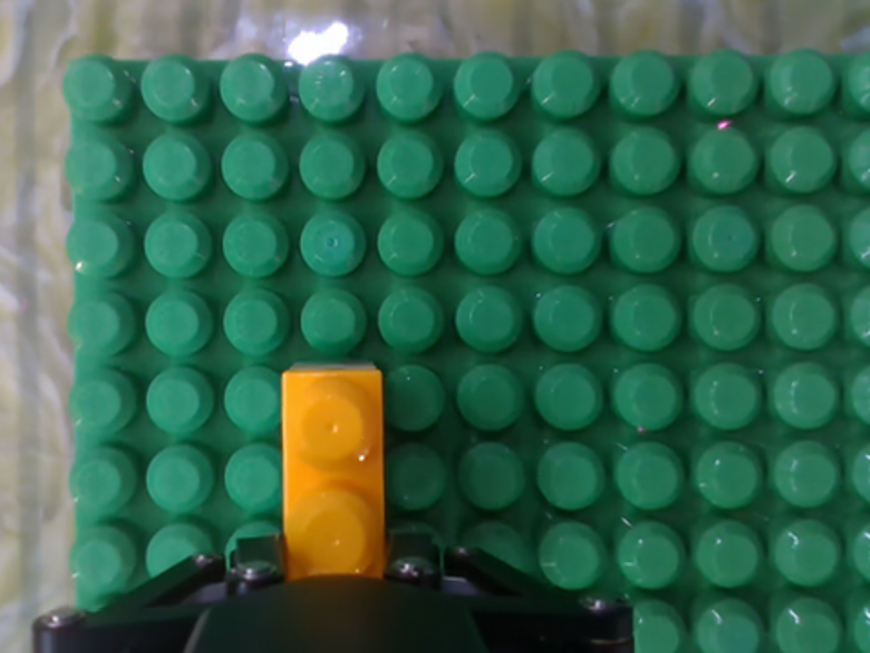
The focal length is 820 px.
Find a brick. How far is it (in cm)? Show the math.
Location: (334, 452)
Edges: (284, 472), (385, 470)
Size in the image = √((385 - 284)² + (472 - 470)²) = 101 px
Real size ≈ 3.1 cm
Distance = focal length × real size / size in the image = 820 × 3.1 / 101 = 25.2 cm
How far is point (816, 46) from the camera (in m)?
0.392
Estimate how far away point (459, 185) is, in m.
0.333
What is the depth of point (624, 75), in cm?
32.8
